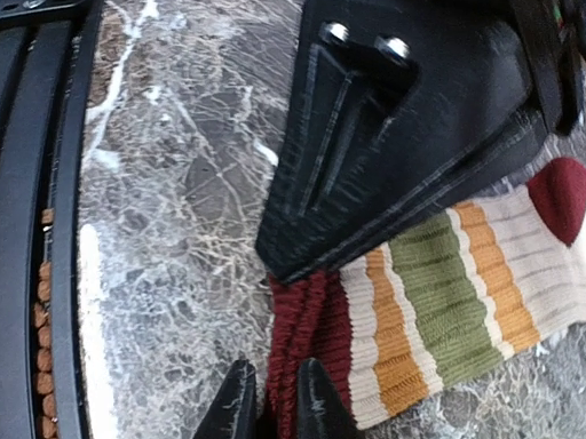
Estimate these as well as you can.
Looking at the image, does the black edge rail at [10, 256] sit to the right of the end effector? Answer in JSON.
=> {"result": false}
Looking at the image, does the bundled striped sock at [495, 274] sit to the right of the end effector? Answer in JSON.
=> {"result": true}
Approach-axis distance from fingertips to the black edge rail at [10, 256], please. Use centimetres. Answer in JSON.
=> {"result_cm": 3.6}
